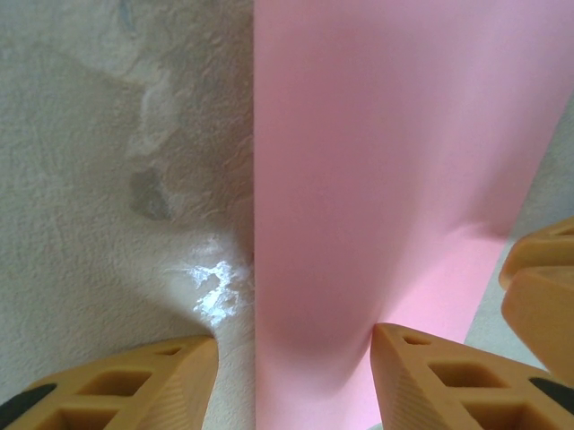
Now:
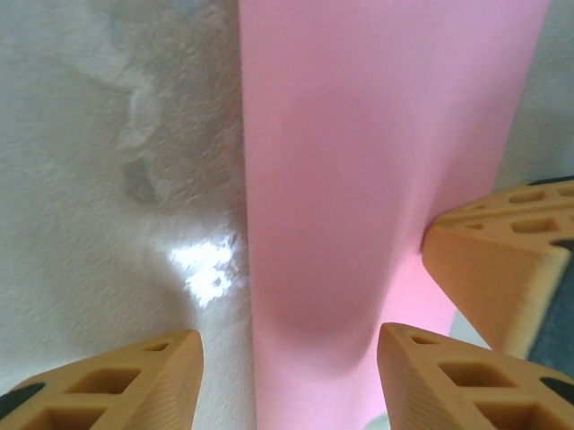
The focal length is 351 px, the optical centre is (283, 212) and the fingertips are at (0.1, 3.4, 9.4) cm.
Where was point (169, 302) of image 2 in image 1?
[177, 323]
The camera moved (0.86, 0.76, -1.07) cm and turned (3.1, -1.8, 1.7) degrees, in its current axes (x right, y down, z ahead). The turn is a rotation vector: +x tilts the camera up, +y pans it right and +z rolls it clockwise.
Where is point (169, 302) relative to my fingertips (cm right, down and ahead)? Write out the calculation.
Match in image 1: (177, 323)
Lens distortion: small
Without the rotation = (177, 323) rotated by (-3.1, 1.8, -1.7) degrees = (191, 346)
Shift in y = 346 - 302 = 44 px
Pixels from centre = 346 - 212 = 134 px
Depth = (focal length * move down - pixels from centre * move ahead) / shift = (351 * 0.76 - 134 * (-1.07)) / 44 = (266.76 - (-143.38)) / 44 = 410.14 / 44 = 9.3 cm
Right of the camera = (x - centre x) * depth / focal length = (169 - 283) * 9.3 / 351 = -3.0 cm
Down from the camera = (y - centre y) * depth / focal length = (302 - 212) * 9.3 / 351 = 2.4 cm
From the fingertips = (right, down, depth) - fingertips = (-3.0, 2.4, 9.3) - (0.1, 3.4, 9.4) = (-3.1, -1.0, -0.1) cm
Between the fingers? maybe
